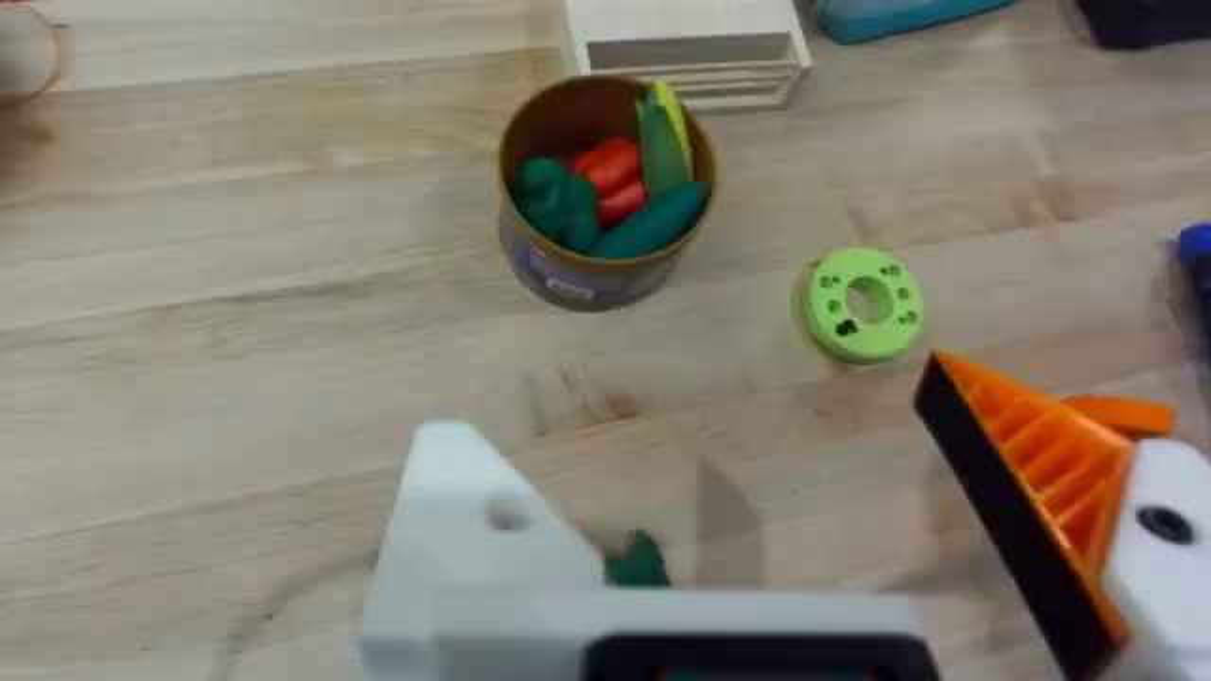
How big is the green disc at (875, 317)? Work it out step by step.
True size ≈ 8.7 cm
Endpoints: (820, 262), (905, 348)
Size in the image = √((905 − 820)² + (348 − 262)²) = 121 px
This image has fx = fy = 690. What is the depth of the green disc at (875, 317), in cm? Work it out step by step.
Distance = focal length × true size / size in the image = 690 × 8.7 / 121 = 49.6 cm
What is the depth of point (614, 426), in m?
0.474
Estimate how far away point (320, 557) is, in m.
0.423
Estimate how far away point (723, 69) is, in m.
0.552
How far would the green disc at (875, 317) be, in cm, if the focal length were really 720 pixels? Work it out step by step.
Distance = focal length × true size / size in the image = 720 × 8.7 / 121 = 51.8 cm
